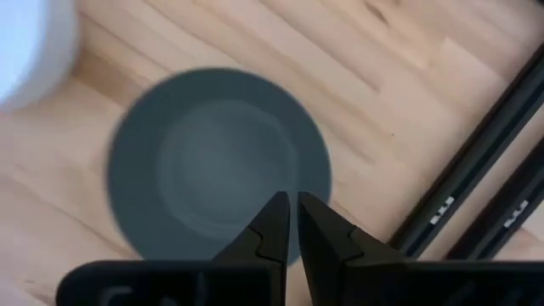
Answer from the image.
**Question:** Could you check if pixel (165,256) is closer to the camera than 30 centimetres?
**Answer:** Yes.

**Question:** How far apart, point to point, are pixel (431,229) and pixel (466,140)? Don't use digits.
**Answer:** Nine centimetres.

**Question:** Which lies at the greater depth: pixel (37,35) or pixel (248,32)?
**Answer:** Pixel (248,32).

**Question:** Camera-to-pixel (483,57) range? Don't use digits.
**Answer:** Twenty-five centimetres.

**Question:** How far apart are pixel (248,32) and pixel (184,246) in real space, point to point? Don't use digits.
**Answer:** Nineteen centimetres.

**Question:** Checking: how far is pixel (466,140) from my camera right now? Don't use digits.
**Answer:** Twenty-five centimetres.

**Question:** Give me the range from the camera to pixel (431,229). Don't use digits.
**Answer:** Twenty-five centimetres.

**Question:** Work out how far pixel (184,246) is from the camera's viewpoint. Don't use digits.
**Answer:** Twenty-three centimetres.

